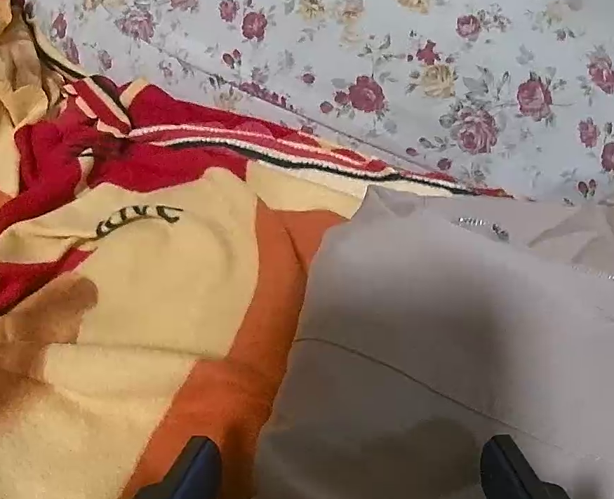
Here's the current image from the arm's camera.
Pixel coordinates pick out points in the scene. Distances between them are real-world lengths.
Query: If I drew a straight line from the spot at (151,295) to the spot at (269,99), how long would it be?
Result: approximately 17.4 centimetres
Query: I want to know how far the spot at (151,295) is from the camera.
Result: approximately 17.1 centimetres
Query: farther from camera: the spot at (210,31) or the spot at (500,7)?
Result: the spot at (210,31)
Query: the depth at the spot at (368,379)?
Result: approximately 11.9 centimetres
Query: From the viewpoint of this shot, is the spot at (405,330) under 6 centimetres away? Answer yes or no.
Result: no
